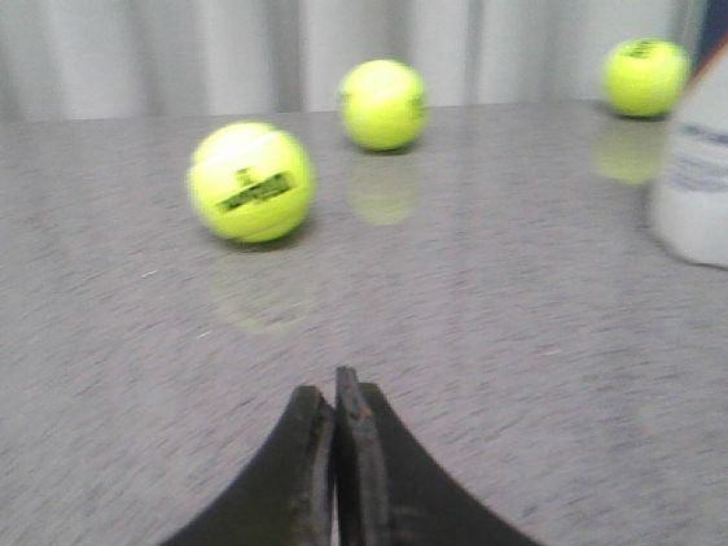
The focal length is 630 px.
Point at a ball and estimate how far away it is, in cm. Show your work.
Pixel: (249, 174)
Edge pixels: (188, 182), (314, 182)
Size in pixels = 314 - 188 = 126 px
True size ~ 7.0 cm
Depth = focal length * true size / size in pixels = 630 * 7.0 / 126 = 35.0 cm
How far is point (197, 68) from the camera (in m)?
0.61
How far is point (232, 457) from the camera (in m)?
0.23
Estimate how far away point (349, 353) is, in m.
0.28
